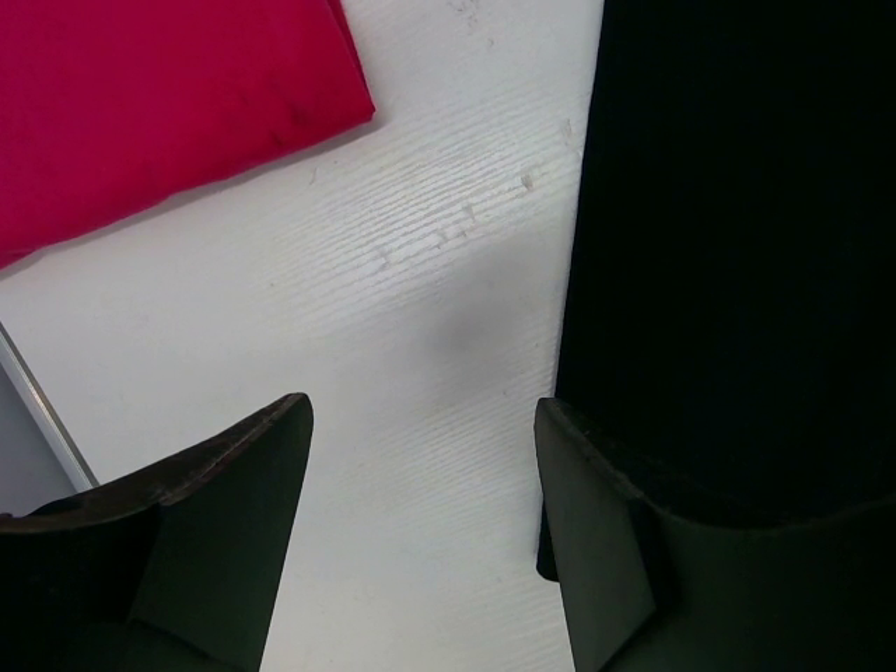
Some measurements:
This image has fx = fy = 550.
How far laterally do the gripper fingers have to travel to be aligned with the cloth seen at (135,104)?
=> left 5.0 inches
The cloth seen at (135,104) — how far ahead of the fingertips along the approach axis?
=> about 5.6 inches
